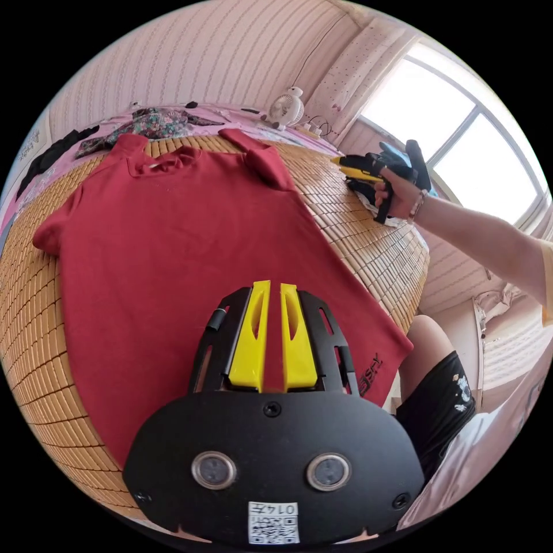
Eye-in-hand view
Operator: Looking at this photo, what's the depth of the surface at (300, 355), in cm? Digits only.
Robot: 7.1
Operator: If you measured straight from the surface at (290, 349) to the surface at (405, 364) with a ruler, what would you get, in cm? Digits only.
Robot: 48.9
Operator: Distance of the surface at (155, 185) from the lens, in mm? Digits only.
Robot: 234
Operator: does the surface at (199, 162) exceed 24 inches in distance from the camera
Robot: no
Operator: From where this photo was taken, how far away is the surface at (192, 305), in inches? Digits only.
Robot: 6.9
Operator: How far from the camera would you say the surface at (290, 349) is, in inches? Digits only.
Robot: 2.9
